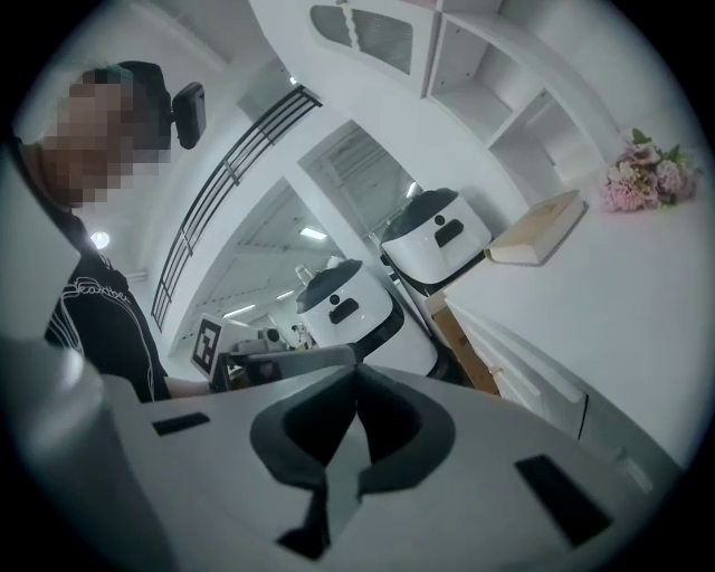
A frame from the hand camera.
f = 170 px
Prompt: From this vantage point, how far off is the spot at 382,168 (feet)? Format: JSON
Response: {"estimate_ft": 10.1}

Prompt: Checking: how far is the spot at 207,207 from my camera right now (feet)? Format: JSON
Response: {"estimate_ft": 6.6}

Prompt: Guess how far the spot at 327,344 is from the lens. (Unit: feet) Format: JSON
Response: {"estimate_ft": 2.9}

